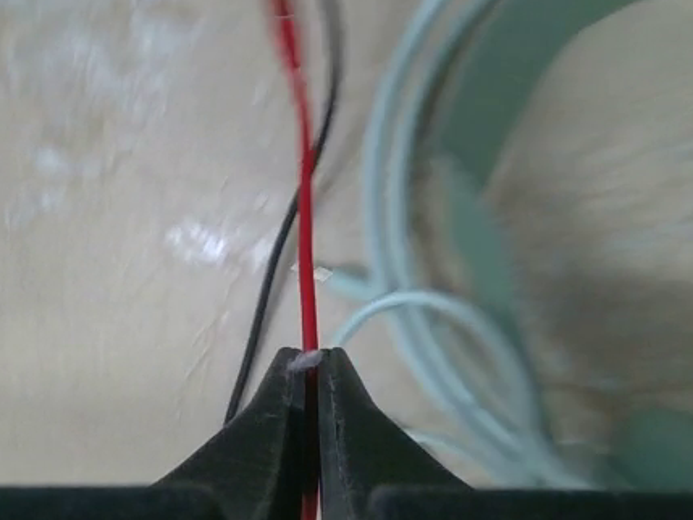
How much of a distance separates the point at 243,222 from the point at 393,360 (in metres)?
0.073

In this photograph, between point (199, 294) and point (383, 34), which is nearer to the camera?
point (383, 34)

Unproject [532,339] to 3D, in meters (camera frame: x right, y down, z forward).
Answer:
(0.060, 0.026, 0.229)

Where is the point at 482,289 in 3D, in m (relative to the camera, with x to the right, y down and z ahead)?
(0.044, 0.010, 0.231)

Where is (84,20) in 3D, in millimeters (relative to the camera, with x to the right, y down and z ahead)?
(-99, -91, 265)

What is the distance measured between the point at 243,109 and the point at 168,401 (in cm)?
11.4

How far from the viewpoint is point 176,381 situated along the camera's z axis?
0.869 feet

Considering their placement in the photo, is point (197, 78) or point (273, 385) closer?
point (273, 385)

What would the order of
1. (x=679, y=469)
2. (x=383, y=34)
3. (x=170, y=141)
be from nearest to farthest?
(x=679, y=469), (x=383, y=34), (x=170, y=141)

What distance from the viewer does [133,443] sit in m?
0.272

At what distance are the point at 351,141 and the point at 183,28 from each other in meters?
0.076

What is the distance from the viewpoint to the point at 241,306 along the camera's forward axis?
25.6 cm

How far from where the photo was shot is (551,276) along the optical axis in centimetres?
22.7

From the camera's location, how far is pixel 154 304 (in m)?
0.265

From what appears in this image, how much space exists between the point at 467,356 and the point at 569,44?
0.332 ft

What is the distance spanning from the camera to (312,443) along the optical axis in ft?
0.302

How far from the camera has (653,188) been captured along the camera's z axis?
218 millimetres

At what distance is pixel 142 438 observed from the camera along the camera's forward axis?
27.1 centimetres

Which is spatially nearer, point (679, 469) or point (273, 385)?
point (273, 385)

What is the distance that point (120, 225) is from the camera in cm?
26.7

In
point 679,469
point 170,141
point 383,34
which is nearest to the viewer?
point 679,469

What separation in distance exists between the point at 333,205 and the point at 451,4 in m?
0.075

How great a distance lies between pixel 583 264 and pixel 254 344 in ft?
0.382
